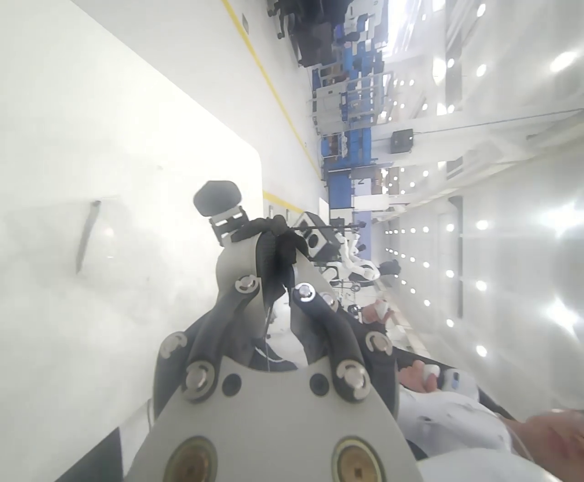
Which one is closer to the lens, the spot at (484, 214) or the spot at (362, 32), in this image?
the spot at (362, 32)
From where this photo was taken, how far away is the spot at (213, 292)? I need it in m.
approx. 0.54 m
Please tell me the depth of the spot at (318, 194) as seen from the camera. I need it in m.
approx. 5.61 m
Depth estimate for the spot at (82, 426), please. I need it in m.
approx. 0.27 m
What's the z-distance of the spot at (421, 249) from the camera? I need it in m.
approx. 7.84 m
